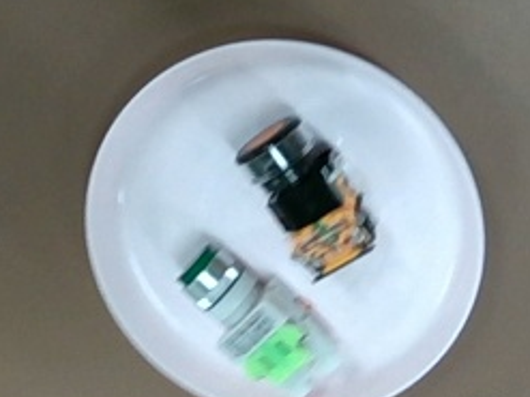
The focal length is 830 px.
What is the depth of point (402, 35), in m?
0.36
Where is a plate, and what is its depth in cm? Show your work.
Position in the image: (170, 189)
Edge pixels: (86, 230), (481, 230)
Span in the image = 481 - 86 = 395 px
Physical span ~ 18.3 cm
Distance from the camera = focal length * physical span / span in the image = 830 * 18.3 / 395 = 38.5 cm
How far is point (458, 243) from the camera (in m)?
0.37
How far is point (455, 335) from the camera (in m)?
0.39
